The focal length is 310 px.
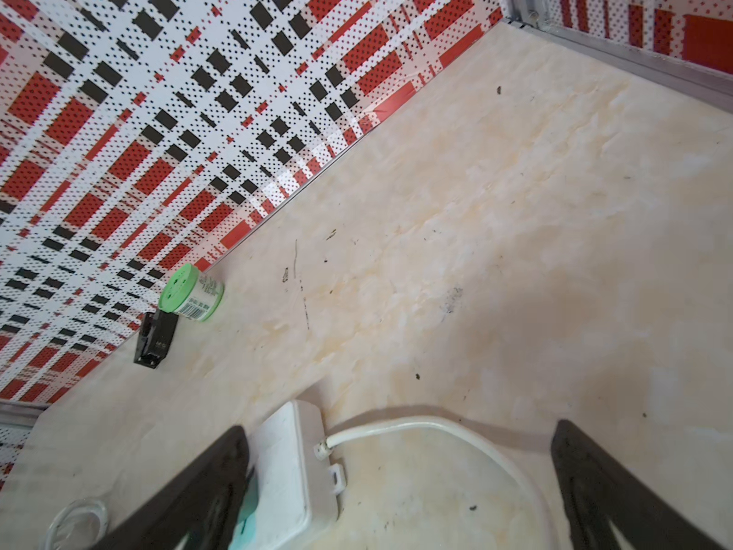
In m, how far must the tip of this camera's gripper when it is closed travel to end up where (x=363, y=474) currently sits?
0.134

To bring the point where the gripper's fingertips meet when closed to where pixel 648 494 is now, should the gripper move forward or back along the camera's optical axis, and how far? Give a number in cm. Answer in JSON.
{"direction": "back", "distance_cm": 3.3}

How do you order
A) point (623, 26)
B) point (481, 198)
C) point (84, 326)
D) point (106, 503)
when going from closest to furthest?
point (481, 198)
point (623, 26)
point (106, 503)
point (84, 326)

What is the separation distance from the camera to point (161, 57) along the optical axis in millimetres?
406

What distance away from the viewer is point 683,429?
12.2 centimetres

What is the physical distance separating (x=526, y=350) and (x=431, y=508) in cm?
10.0

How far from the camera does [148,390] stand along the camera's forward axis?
0.473 metres

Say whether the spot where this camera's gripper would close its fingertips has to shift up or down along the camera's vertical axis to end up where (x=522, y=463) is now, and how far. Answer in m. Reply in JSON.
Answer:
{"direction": "down", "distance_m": 0.043}

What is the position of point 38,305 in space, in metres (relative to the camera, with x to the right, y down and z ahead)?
(-0.585, 0.050, 0.616)

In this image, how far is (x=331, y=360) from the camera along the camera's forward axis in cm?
27.4

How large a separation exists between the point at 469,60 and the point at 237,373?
44.5cm

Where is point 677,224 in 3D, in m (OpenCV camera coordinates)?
(0.175, -0.026, 0.156)

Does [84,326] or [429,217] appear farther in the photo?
[84,326]

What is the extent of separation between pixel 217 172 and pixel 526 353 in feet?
1.696

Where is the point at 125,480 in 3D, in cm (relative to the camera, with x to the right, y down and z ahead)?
(-27.9, 22.4, 39.4)

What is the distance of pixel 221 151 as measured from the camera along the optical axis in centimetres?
49.7

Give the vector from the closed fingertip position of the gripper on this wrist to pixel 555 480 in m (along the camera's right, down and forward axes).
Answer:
(0.084, 0.045, 0.048)

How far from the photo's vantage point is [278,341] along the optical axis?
33.6cm

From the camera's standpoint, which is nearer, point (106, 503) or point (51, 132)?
point (106, 503)

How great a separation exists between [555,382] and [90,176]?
2.062 feet

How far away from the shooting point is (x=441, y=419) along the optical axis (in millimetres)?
189

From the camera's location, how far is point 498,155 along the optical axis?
264mm

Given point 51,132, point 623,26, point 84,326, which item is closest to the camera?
point 623,26

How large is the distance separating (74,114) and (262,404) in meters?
0.434

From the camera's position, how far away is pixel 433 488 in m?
0.176

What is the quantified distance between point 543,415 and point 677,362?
6.6 cm

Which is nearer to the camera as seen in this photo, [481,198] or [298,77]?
[481,198]
